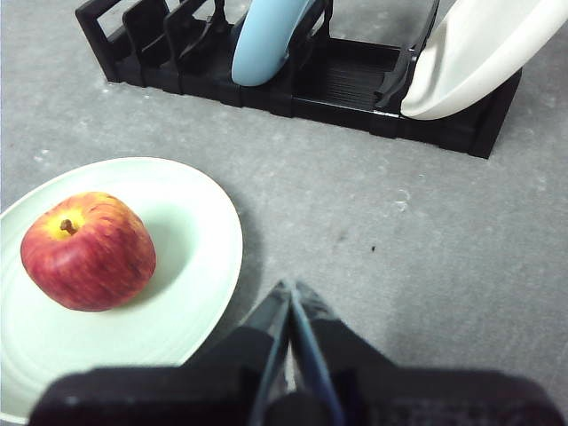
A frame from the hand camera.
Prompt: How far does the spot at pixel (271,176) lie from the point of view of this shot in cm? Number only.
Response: 34.0

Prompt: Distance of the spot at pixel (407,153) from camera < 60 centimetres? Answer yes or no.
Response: yes

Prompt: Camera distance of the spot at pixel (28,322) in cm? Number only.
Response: 27.1

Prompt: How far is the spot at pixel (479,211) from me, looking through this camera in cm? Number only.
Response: 30.2

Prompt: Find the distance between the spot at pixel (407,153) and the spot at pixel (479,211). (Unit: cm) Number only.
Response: 7.7

